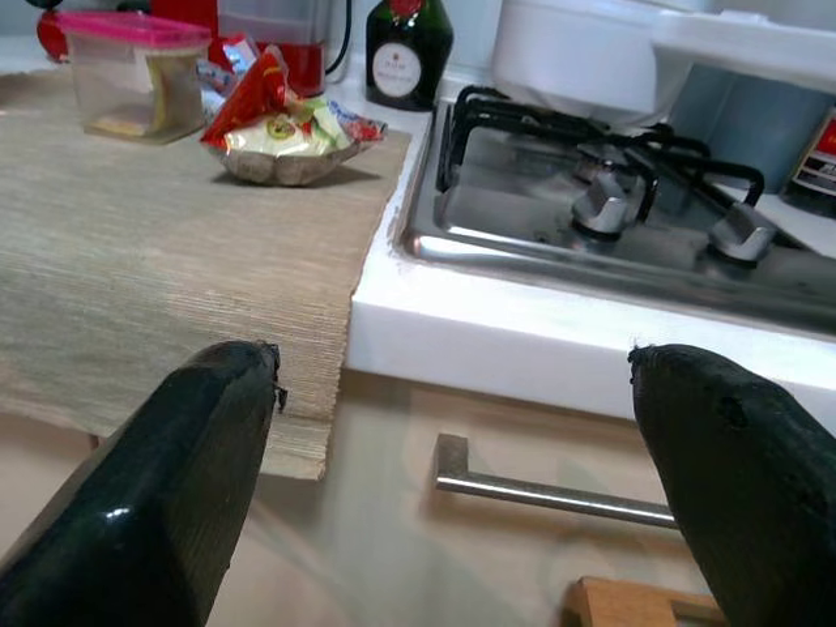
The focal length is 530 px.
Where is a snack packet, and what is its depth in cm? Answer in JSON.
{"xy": [271, 136], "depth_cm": 28.3}
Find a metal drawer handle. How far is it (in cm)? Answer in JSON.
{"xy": [453, 477], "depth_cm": 25.1}
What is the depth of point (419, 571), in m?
0.307
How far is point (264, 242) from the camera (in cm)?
23.7
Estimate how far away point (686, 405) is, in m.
0.083
